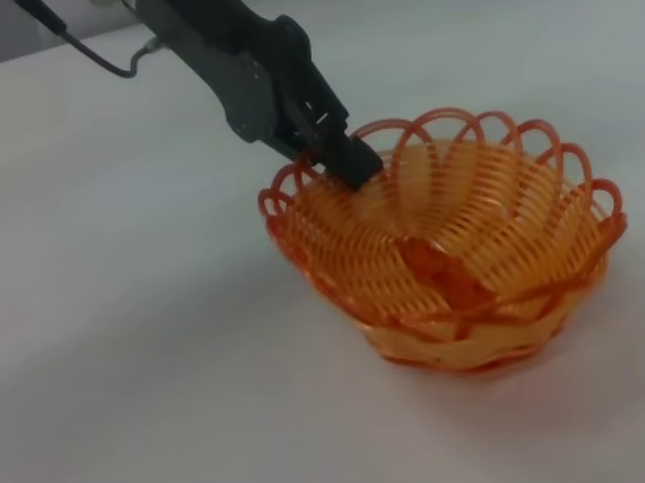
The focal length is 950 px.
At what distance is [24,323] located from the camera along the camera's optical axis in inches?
17.87

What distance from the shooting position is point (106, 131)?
0.64m

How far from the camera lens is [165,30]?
1.325 feet

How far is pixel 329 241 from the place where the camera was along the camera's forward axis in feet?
1.38

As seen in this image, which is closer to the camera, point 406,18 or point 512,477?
point 512,477

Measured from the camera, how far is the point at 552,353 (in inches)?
14.26

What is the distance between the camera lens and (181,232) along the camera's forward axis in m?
0.50

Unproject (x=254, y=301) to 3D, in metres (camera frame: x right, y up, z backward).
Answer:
(-0.031, -0.027, -0.434)

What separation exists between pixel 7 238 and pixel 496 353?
0.30 metres

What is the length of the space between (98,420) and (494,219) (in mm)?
182

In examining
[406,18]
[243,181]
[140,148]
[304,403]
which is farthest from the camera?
[406,18]

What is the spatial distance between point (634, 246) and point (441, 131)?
16.6 cm

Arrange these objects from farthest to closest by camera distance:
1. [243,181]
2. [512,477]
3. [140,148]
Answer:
1. [140,148]
2. [243,181]
3. [512,477]

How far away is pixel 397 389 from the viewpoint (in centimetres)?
36.3

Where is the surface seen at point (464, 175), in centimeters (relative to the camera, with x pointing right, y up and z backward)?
(6.4, 3.0, -42.7)

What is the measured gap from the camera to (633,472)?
305 millimetres

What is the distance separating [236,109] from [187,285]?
9.0cm

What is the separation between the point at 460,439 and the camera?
0.33 metres

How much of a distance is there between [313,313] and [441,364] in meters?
0.08

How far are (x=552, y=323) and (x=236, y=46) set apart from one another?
0.17 metres

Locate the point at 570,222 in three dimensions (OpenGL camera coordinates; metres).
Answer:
(0.101, 0.008, -0.381)

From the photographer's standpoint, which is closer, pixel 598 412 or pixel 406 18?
pixel 598 412

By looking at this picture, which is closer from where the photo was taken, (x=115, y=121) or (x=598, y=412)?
(x=598, y=412)
